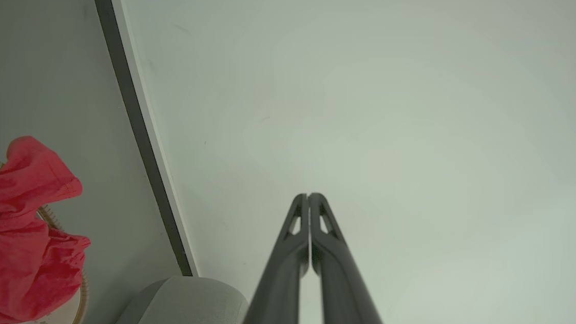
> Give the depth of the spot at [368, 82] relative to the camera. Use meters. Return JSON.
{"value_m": 0.62}
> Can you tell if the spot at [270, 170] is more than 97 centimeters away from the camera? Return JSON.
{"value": false}
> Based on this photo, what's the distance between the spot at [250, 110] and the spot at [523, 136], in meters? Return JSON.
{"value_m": 0.75}
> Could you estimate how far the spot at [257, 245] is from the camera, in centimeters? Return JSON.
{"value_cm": 87}
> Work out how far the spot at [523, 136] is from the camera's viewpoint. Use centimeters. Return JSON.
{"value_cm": 64}
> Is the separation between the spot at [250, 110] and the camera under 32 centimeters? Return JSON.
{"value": false}
